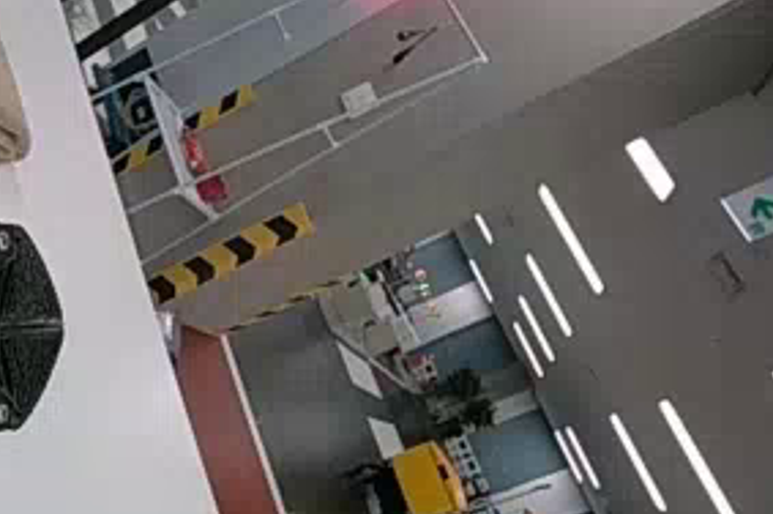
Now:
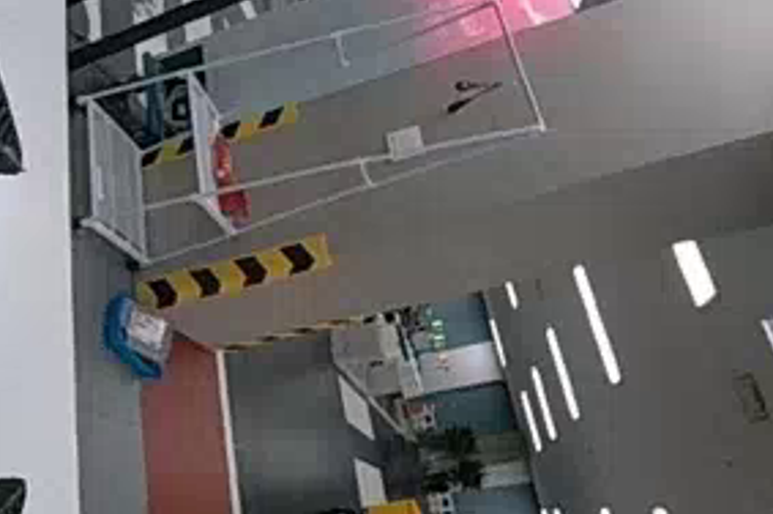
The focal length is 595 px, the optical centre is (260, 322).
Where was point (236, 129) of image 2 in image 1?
[198, 120]
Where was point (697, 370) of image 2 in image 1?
[672, 261]
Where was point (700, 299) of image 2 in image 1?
[662, 193]
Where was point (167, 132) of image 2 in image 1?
[132, 137]
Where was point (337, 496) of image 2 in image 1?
[360, 454]
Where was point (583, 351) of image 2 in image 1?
[563, 269]
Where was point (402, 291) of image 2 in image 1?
[385, 241]
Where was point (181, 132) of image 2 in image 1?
[146, 134]
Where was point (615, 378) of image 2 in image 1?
[599, 288]
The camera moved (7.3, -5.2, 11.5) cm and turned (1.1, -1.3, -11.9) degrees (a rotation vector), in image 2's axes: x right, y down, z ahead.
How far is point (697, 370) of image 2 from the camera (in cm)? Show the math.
Same point in image 1: (672, 261)
Lens distortion: small
Corrected for the turn = (672, 261) rotated by (-1.1, 1.3, 11.9) degrees = (695, 361)
Shift in y = 361 − 370 = -9 px, too small to triangulate
Depth ≈ 390.8 cm
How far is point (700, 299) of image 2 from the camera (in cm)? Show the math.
Same point in image 1: (662, 193)
Lens distortion: small
Corrected for the turn = (662, 193) rotated by (-1.1, 1.3, 11.9) degrees = (698, 291)
Shift in y = 291 − 299 = -8 px, too small to triangulate
Depth ≈ 352.2 cm
